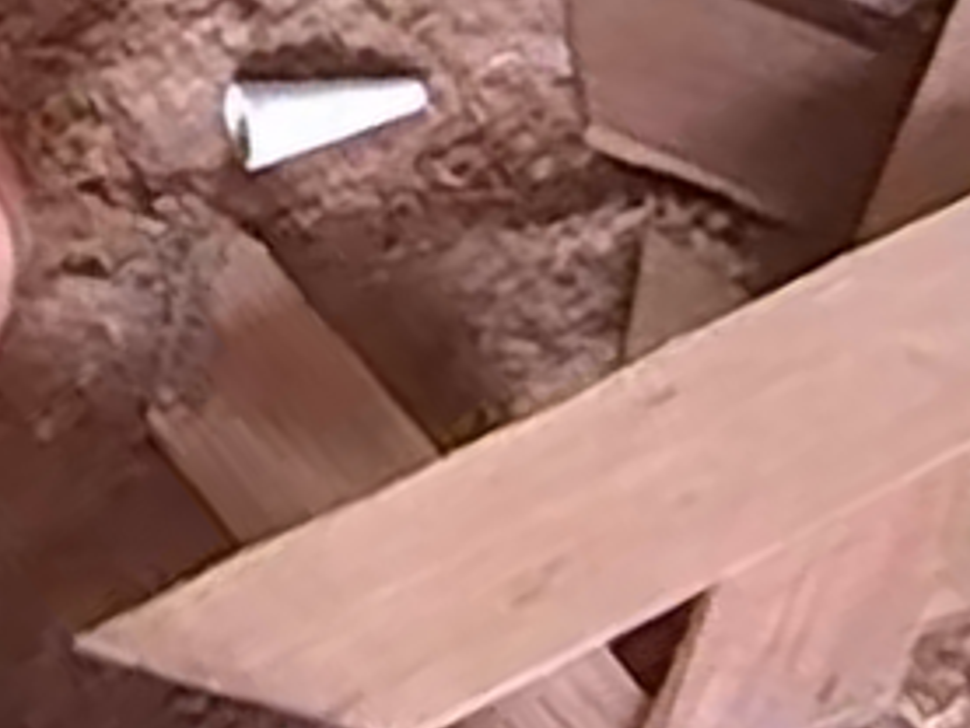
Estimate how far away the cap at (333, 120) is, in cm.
42.6
